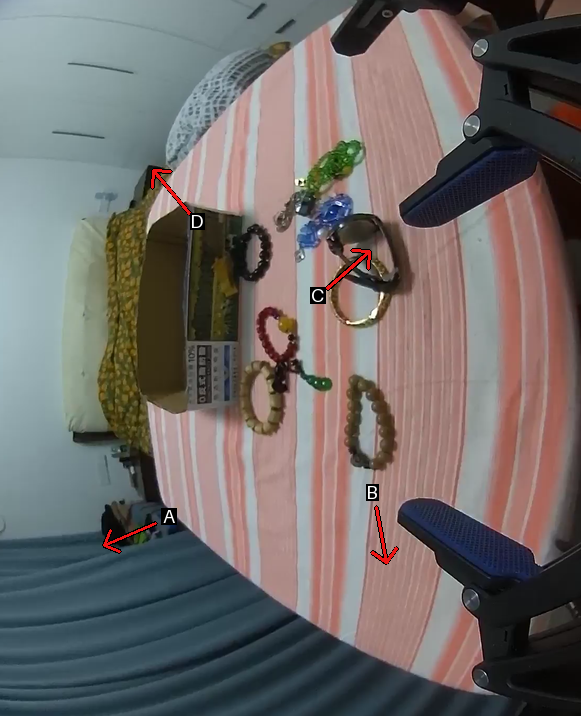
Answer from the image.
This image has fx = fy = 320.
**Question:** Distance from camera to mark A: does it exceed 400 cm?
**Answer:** no

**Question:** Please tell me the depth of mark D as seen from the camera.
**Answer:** ~224.9 cm

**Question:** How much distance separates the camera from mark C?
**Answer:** ~28.0 cm

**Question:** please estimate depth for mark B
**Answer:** ~26.0 cm

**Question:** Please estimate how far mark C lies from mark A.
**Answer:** ~272.2 cm

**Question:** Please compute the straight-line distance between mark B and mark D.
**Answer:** ~295.4 cm

